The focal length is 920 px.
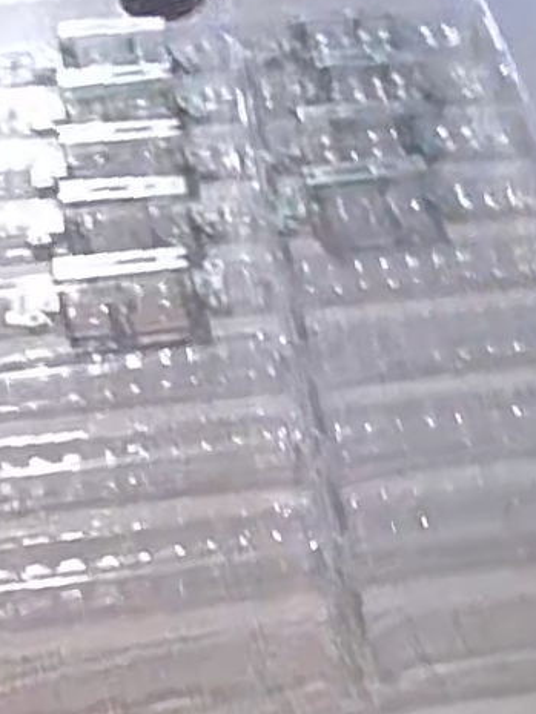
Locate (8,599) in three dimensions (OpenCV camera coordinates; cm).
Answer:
(-10.8, 10.2, 38.7)

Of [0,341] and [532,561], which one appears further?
[0,341]

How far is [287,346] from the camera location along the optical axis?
0.473 m

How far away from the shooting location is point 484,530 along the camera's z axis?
40.8 centimetres

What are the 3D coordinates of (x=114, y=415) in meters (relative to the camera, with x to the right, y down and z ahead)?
(-0.074, 0.028, 0.447)

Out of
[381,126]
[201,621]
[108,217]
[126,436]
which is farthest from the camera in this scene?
[381,126]

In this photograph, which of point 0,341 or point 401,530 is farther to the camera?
point 0,341

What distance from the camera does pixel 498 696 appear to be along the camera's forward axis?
1.207ft

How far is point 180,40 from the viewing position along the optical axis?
62.9cm

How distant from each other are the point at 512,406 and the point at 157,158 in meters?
0.261

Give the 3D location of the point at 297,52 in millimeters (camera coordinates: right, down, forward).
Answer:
(20, -206, 629)

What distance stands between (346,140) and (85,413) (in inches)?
9.55

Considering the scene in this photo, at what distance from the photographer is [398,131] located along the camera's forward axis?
1.866 feet

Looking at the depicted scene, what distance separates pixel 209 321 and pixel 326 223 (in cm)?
9.6

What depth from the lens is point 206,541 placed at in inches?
16.03

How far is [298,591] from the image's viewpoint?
39.2 centimetres

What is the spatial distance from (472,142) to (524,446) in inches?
8.53

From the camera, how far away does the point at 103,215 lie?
0.514 meters

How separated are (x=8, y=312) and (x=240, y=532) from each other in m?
0.173

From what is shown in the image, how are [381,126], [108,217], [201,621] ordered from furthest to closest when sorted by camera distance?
[381,126], [108,217], [201,621]

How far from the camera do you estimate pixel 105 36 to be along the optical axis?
0.617 m

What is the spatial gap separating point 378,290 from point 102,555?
0.665 feet
